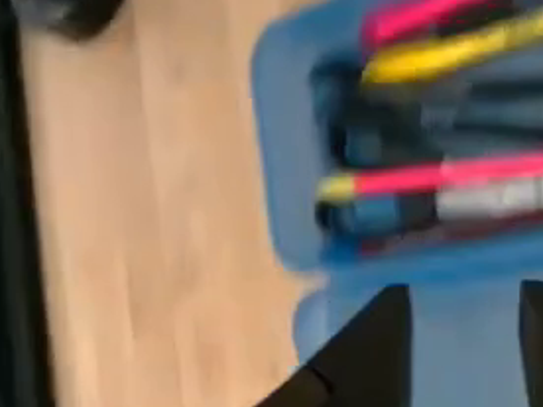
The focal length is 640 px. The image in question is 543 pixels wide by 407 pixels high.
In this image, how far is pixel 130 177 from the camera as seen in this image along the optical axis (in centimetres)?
49.4

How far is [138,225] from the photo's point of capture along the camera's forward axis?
19.21 inches

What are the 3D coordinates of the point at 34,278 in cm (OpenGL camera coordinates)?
(-19.2, -6.2, -57.8)

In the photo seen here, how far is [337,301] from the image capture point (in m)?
0.354

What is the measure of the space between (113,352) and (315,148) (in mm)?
250

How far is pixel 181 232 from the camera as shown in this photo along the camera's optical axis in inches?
17.90

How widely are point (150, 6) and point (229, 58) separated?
0.095 meters

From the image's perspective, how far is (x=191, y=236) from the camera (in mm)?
447

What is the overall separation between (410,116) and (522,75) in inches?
2.39

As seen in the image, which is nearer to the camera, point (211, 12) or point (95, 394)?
point (211, 12)

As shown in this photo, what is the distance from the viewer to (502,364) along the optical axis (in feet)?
0.940

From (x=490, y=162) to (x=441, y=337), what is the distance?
0.092 meters

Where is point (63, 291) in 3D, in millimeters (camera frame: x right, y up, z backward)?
(-162, -71, -556)

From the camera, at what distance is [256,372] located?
1.326 ft

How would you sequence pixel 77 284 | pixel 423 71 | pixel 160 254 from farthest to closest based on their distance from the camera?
1. pixel 77 284
2. pixel 160 254
3. pixel 423 71

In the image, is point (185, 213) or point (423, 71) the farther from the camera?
point (185, 213)

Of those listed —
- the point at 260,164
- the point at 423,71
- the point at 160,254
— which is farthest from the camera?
the point at 160,254

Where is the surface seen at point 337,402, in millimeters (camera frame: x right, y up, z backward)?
(7, -21, -66)

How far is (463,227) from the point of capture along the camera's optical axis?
0.293 metres

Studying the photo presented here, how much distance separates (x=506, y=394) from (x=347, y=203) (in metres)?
0.124

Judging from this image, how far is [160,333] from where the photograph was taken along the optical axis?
470 millimetres

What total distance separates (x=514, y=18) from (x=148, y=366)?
1.132 ft

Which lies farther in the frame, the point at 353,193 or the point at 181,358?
the point at 181,358
